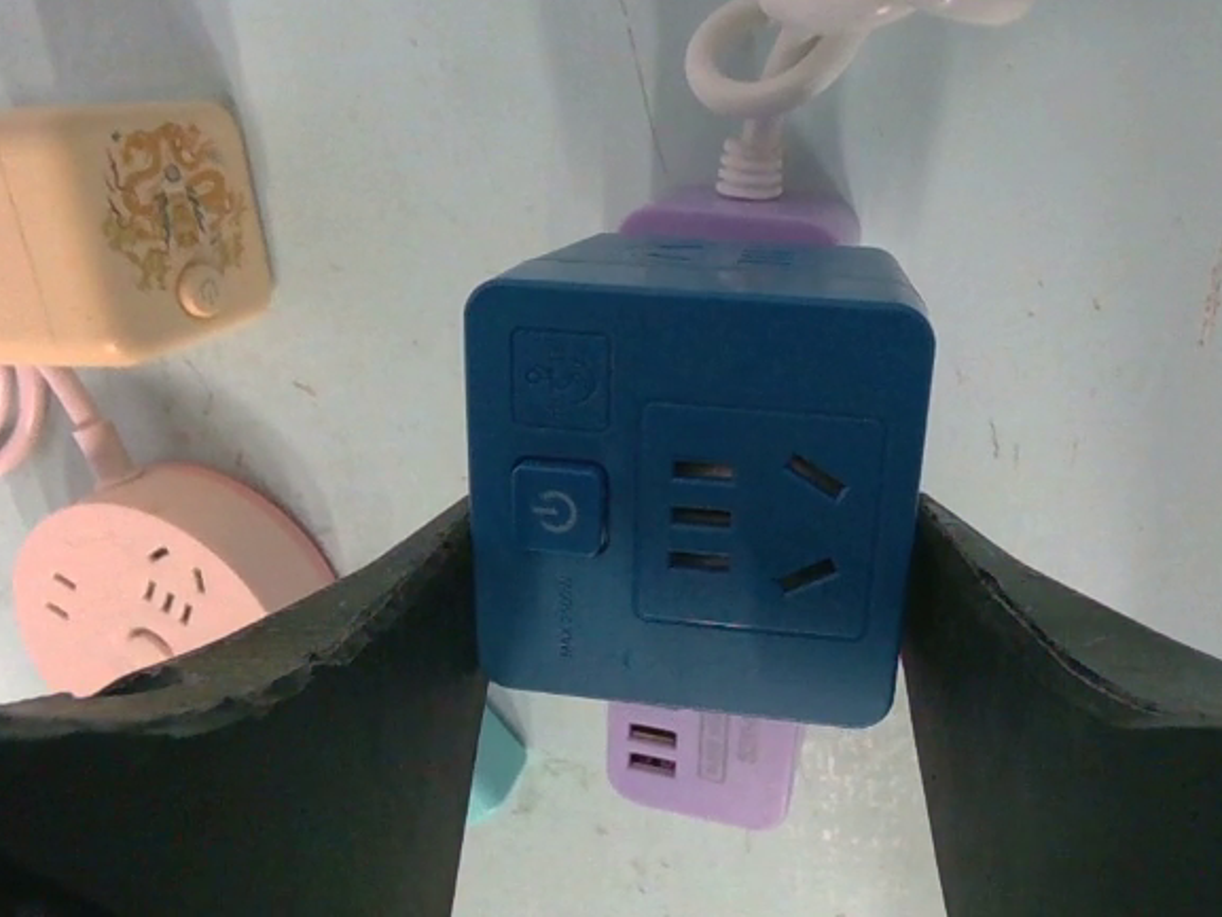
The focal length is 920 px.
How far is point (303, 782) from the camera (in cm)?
7.7
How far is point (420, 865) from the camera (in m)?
0.106
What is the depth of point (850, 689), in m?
0.119
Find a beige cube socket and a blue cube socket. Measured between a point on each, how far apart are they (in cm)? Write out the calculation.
Beige cube socket: pixel (70, 217), depth ≈ 19.0 cm
Blue cube socket: pixel (699, 375), depth ≈ 11.0 cm
Gap across the image ≈ 13.7 cm
Depth gap = 19.0 - 11.0 = 8.0 cm
Straight-line distance = √(gap across the image² + depth gap²) = √(13.7² + 8.0²) = 15.9 cm
